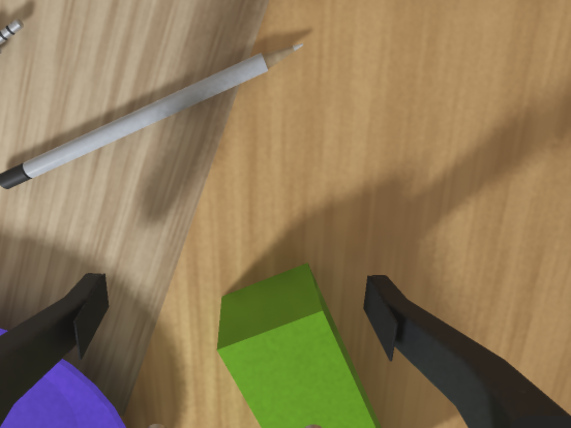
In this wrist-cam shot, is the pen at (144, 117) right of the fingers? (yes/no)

no

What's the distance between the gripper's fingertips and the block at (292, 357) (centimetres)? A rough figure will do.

Around 3 centimetres to the block at (292, 357).

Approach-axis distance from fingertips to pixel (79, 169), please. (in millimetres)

Around 23 millimetres forward.

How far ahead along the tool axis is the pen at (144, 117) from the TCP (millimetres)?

15 millimetres more.

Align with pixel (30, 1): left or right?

Hmm, left.

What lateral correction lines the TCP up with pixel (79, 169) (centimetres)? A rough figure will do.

Looks like 7 centimetres left.

